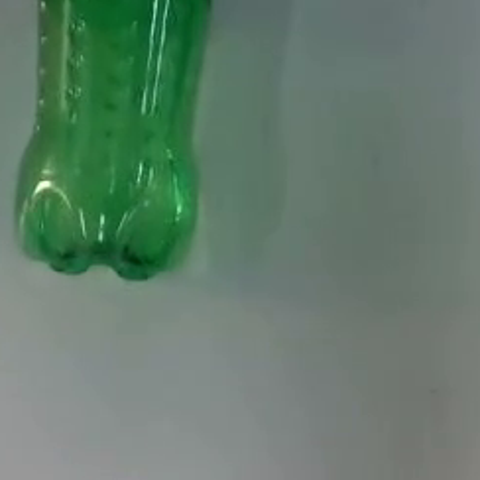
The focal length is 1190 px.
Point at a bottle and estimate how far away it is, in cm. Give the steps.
Position in the image: (107, 181)
Edge pixels: (40, 0), (209, 13)
Span in the image = √((209 − 40)² + (13 − 0)²) = 169 px
Physical span ≈ 5.9 cm
Distance from the camera = focal length × physical span ÷ span in the image = 1190 × 5.9 ÷ 169 = 41.5 cm
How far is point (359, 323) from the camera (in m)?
0.43
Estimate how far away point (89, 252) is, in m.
0.40
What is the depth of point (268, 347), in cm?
43.3
